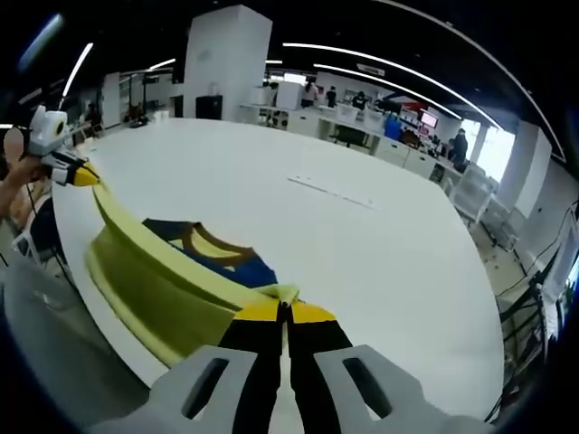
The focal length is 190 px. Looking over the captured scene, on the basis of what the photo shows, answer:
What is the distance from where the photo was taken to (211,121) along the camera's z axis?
116.8cm

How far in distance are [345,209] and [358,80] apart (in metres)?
6.374

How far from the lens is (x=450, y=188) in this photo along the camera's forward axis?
4.878 ft

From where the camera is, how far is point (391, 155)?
1953 millimetres

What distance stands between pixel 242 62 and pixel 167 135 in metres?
2.345

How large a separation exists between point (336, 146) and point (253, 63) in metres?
2.721

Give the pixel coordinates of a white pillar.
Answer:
[226, 53]

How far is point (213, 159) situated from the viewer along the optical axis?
61.1 centimetres

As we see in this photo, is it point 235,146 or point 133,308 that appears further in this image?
point 235,146

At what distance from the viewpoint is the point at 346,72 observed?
4.598 meters

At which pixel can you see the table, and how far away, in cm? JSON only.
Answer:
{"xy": [380, 262], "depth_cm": 33.6}

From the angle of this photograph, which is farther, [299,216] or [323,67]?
[323,67]

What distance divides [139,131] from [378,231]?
150.3cm

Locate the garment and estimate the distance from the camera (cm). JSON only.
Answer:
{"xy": [155, 281], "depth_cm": 15.8}

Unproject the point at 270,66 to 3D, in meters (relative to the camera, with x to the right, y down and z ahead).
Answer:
(-0.516, -5.211, 5.062)

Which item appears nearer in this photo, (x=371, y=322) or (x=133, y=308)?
(x=133, y=308)

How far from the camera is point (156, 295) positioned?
158 millimetres

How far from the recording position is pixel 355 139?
2913 millimetres

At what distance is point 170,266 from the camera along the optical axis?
0.148 metres

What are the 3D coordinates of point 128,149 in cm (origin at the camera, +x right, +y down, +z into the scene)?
(-78.7, -34.1, 66.8)
